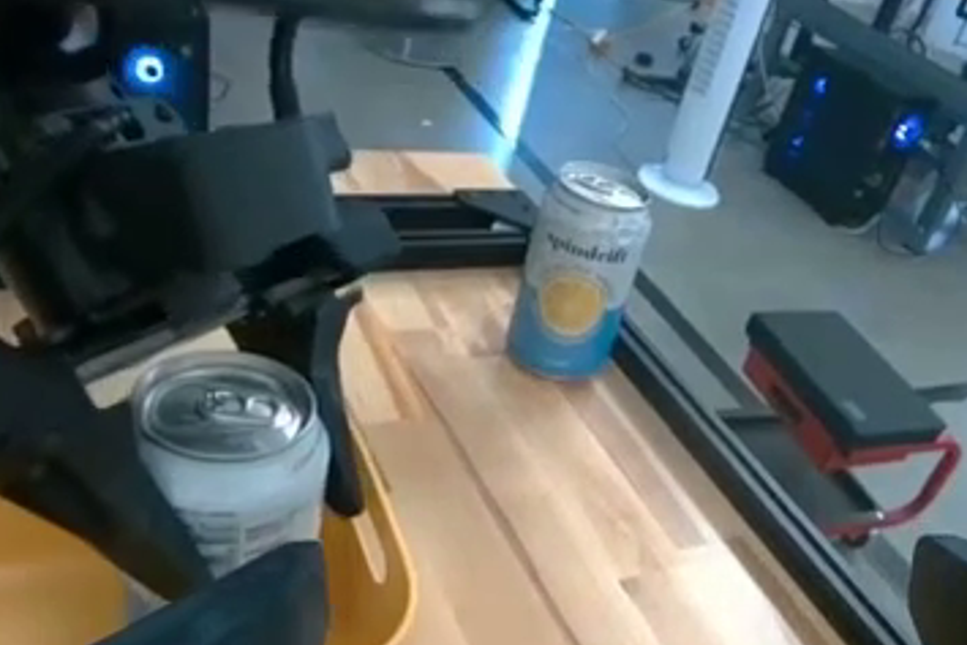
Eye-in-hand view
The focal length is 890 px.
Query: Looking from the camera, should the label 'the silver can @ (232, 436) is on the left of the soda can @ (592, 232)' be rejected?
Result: No.
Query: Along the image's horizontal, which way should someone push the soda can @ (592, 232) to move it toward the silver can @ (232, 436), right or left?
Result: Left.
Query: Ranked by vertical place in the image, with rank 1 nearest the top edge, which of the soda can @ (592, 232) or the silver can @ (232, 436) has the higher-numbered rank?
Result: The silver can.
